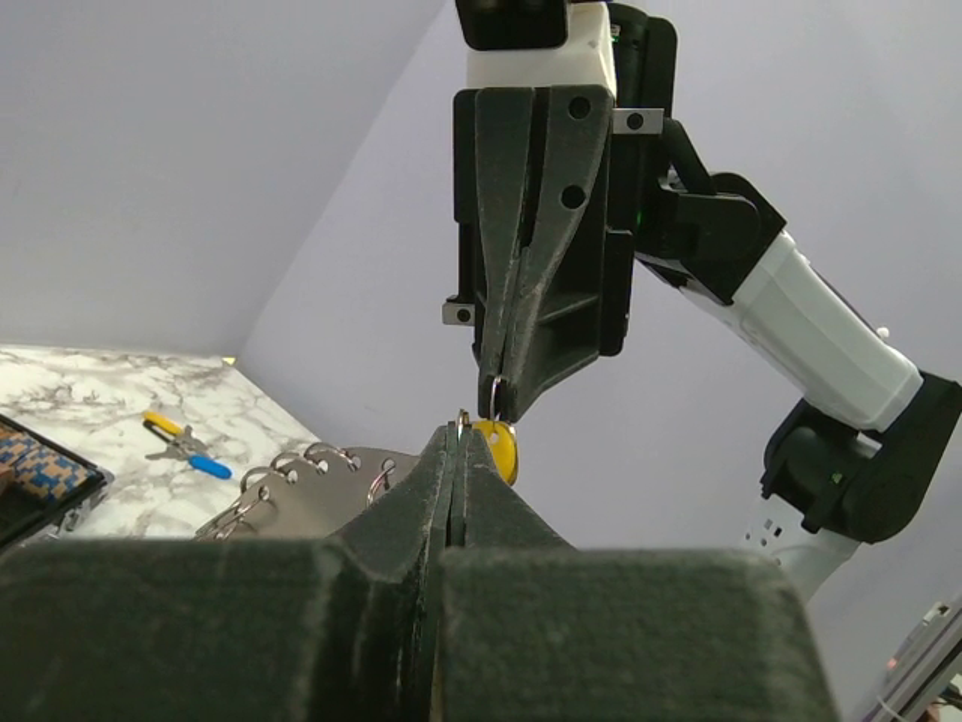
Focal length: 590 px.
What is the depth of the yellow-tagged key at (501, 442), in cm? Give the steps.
True size: about 1.7 cm
Opposite edges: (488, 420), (518, 471)
Size in the image = sqrt((518 - 488)^2 + (471 - 420)^2) = 59 px
Depth = focal length * true size / size in the image = 590 * 1.7 / 59 = 17.0 cm
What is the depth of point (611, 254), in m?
0.227
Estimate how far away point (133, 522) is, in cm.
51.5
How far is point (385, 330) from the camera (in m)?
0.926
